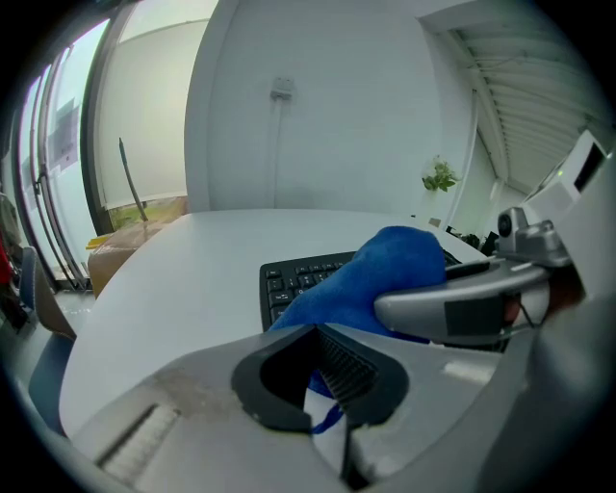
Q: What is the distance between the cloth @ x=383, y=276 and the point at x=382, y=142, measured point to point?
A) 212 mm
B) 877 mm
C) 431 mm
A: B
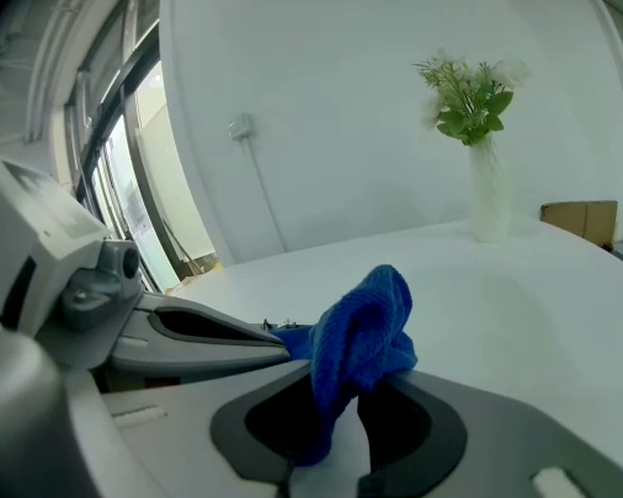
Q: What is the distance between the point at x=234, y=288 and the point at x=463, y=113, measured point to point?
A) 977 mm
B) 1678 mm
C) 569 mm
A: C
